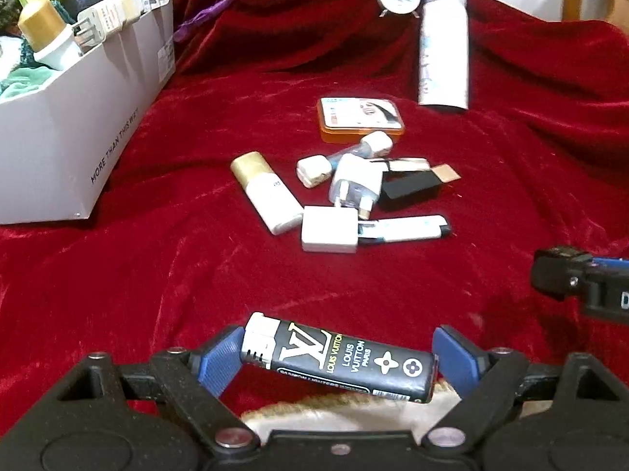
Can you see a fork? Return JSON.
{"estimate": false}
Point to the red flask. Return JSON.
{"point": null}
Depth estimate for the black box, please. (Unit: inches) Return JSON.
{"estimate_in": 12.0}
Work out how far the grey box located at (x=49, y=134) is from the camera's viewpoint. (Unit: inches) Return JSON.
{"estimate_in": 7.0}
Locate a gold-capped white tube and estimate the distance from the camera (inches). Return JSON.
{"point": [267, 192], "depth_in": 11.1}
